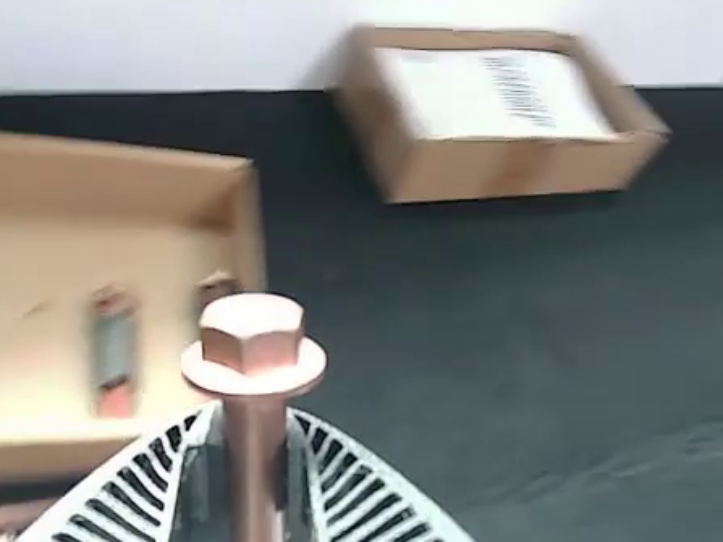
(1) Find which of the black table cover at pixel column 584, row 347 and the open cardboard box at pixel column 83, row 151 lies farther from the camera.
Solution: The black table cover
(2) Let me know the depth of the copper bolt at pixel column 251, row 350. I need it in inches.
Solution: 4.1 inches
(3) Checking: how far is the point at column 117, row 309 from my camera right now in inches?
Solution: 12.8 inches
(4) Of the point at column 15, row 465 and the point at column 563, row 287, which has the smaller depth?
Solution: The point at column 15, row 465
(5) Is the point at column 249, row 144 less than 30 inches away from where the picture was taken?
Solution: Yes
